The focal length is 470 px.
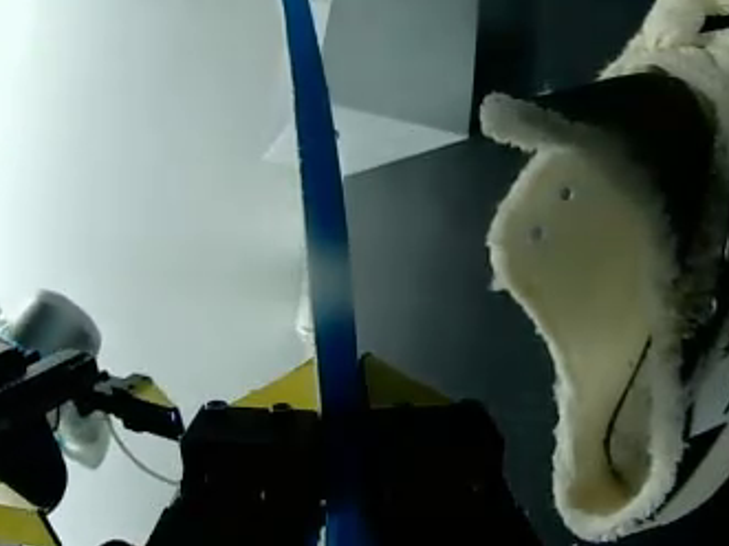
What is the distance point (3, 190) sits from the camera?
1244 millimetres

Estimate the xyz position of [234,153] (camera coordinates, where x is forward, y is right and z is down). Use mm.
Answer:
(1486, -438, -397)

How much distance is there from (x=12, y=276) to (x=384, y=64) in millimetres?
1580

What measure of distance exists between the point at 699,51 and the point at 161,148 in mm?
1561

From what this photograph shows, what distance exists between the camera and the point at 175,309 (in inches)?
59.36

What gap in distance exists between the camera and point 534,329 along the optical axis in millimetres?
284

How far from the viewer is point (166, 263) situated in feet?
4.836

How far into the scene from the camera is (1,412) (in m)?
0.190

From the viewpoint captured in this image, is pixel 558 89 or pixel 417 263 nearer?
pixel 558 89

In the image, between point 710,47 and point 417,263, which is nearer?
point 710,47

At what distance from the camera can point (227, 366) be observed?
159.8 cm

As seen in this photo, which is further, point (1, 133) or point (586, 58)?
point (1, 133)

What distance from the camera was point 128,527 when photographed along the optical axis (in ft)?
4.996

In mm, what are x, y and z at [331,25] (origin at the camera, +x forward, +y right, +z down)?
(336, -26, -198)

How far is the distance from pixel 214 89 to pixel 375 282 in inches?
46.46

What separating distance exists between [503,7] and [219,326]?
1.439m

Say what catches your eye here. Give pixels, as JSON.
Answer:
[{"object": "insole", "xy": [320, 333]}]

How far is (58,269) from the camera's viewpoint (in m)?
1.352
